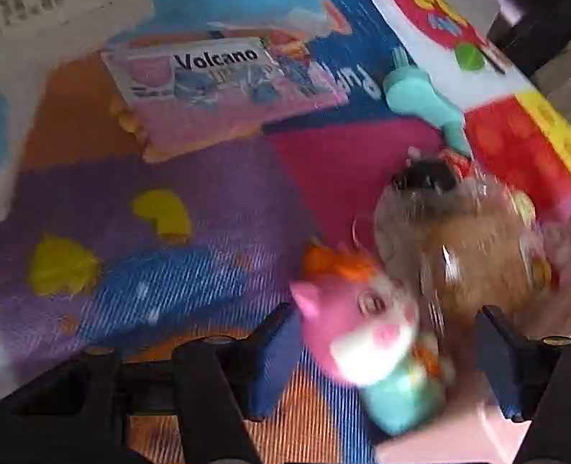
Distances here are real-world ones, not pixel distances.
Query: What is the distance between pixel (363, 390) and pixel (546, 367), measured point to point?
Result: 0.114m
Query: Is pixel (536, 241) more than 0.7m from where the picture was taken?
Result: no
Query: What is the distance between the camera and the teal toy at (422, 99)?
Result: 0.320m
